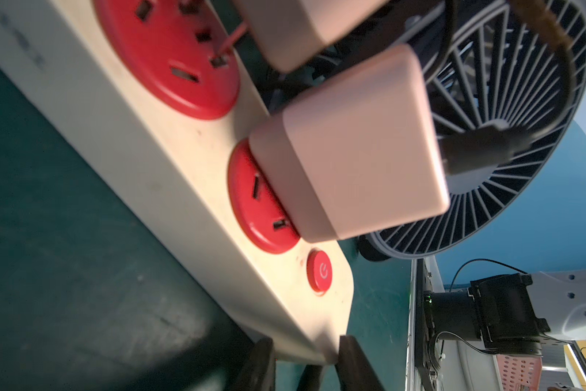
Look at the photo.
[request] Measure the gap from the fingertips to the white power strip. Give it in meters. Round it.
[reply] My estimate: 0.08 metres.
